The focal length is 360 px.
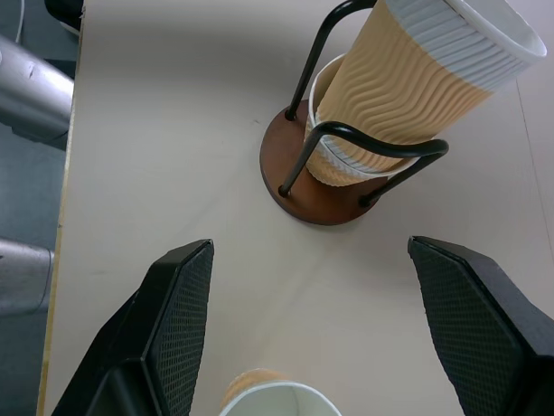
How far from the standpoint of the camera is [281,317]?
0.26 meters

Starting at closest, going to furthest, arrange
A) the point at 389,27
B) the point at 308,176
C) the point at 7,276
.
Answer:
the point at 389,27 < the point at 308,176 < the point at 7,276

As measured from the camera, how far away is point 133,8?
287 millimetres

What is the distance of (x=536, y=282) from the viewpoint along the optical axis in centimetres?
30.9

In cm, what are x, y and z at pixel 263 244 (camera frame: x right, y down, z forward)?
(-1.0, 2.8, 27.0)

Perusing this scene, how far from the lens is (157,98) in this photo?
10.86 inches

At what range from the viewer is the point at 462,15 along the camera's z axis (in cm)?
12.7

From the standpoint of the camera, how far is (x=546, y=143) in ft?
1.11

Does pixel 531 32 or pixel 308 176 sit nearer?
pixel 531 32

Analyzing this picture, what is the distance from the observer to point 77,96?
0.865 feet

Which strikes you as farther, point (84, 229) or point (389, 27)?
point (84, 229)

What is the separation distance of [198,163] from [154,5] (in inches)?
5.57

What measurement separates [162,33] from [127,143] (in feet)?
0.33

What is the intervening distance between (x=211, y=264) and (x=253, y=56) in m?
0.24

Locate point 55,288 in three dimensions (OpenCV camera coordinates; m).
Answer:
(-0.150, 0.055, 0.237)

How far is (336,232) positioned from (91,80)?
22.3 cm

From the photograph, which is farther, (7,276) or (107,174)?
(7,276)

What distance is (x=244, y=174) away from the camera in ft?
0.91

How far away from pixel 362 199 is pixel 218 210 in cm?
11.3

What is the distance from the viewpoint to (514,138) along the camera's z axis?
1.094 feet

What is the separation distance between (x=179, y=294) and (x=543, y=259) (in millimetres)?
354

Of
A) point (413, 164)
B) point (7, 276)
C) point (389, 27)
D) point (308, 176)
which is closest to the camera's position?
point (389, 27)

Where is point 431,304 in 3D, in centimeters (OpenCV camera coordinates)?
(4.0, 2.5, 9.2)
